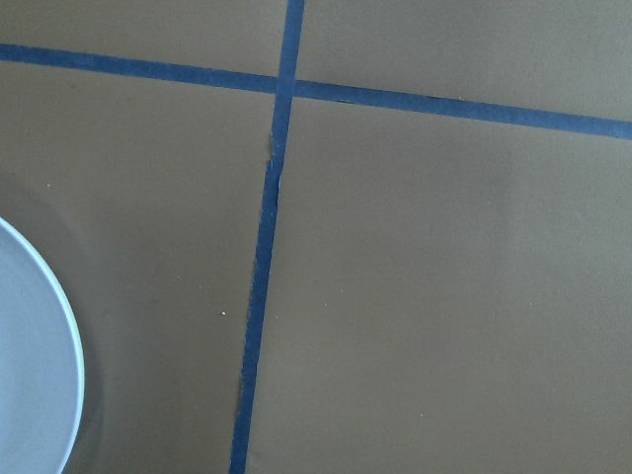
The z-distance from the camera to the point at (376, 58) is 0.27 m.
The camera is separated from the point at (316, 56) by 0.27 m.
From the viewpoint of this photo, the point at (339, 327) is 0.28 m away.
